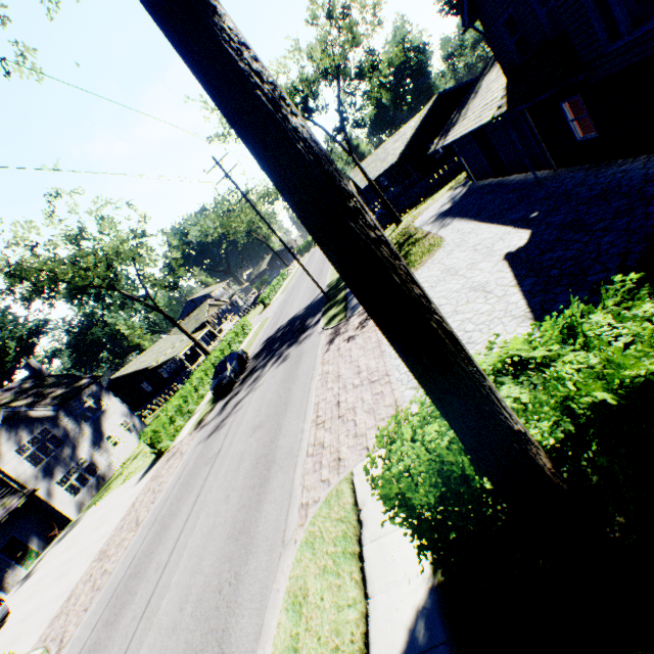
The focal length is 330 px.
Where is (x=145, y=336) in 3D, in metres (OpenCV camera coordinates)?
(-40.28, 2.16, 72.62)

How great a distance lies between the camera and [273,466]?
33.8ft

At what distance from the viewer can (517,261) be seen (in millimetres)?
10297

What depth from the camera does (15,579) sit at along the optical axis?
786 inches

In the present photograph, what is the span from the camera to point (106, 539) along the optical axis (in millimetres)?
15438

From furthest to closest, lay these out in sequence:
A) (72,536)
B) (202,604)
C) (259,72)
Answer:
(72,536) → (202,604) → (259,72)

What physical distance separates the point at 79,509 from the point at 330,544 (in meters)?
26.7

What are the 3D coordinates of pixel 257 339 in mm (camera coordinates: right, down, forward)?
(-6857, 1251, 32031)

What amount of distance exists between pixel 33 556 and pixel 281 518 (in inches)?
973

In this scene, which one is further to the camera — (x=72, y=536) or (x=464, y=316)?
(x=72, y=536)

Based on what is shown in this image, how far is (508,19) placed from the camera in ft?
41.1

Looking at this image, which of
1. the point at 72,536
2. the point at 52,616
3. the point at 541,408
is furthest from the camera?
the point at 72,536

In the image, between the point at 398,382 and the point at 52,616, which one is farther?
the point at 52,616

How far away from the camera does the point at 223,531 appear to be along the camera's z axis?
30.5 feet

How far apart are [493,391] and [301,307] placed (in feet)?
89.9

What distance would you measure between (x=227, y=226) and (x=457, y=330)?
237 feet

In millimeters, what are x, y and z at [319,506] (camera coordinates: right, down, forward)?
(-172, 4028, 7344)

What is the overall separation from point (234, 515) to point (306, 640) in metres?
5.06

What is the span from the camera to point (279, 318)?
33.5 m

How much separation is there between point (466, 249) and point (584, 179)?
443cm

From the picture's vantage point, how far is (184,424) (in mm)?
22984

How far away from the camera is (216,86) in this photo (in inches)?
87.4

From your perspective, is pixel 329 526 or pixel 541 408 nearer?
pixel 541 408
